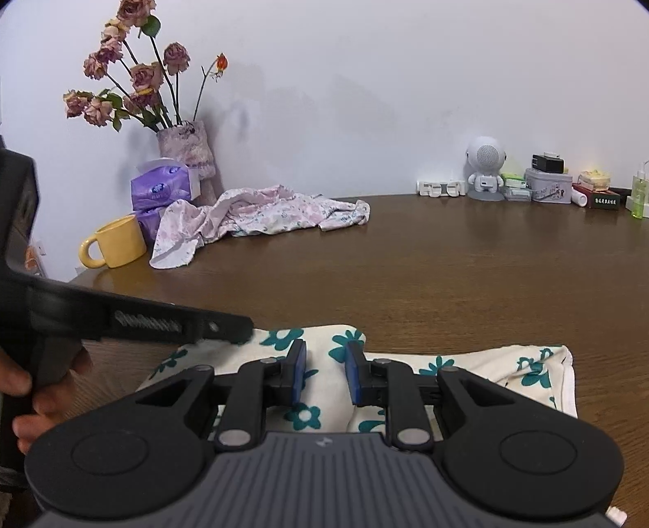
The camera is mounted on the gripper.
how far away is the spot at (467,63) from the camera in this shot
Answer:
~20.1 inches
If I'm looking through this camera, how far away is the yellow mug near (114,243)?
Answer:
~19.0 inches
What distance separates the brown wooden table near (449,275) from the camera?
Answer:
~12.2 inches
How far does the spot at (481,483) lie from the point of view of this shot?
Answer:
~1.5 inches
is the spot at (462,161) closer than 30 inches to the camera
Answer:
yes
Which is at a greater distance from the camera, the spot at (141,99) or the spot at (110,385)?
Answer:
the spot at (141,99)
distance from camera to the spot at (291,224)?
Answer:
~20.2 inches
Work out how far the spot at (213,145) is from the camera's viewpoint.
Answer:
~28.6 inches
